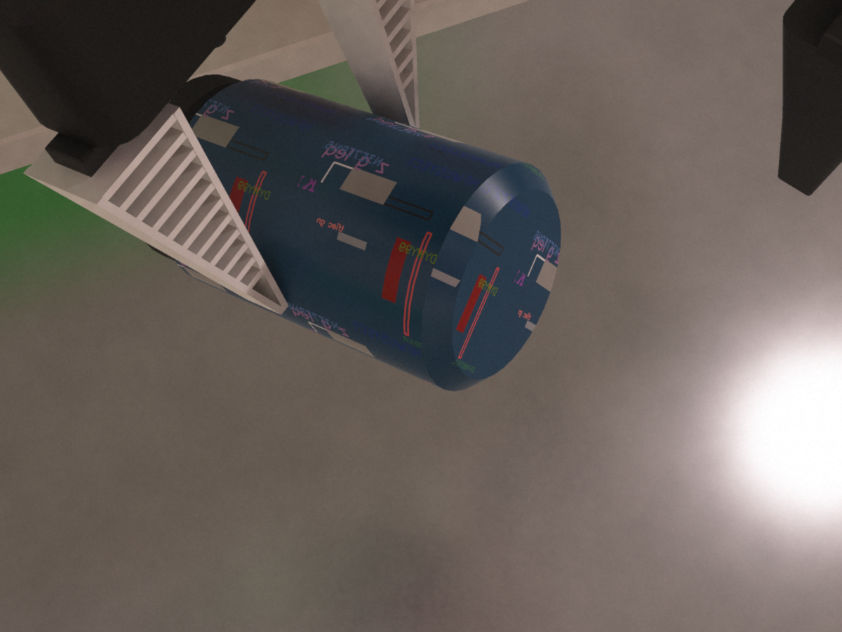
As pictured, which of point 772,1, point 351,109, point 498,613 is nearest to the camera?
point 351,109

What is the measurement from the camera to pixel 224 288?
38.4cm

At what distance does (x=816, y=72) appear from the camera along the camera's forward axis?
219 mm

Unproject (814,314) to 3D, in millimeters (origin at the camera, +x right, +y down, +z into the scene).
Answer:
(415, -1, 1280)

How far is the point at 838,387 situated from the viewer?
1.258m

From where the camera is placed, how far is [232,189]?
0.358m

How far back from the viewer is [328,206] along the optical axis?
0.341 meters

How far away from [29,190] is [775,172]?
80.9 centimetres

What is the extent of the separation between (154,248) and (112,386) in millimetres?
884

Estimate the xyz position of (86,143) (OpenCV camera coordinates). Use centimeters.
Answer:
(-7.6, -3.9, 27.7)

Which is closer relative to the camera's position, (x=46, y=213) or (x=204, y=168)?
(x=204, y=168)

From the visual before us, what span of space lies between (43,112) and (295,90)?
12.0 cm

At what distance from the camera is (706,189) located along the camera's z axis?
4.328ft

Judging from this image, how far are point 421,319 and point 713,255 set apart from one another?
3.350ft

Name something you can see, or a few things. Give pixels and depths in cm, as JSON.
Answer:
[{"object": "jar", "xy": [382, 227], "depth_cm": 33.2}]

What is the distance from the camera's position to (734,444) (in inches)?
48.80

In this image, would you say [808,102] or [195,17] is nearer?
[808,102]

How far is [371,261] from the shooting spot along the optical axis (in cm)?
33.3
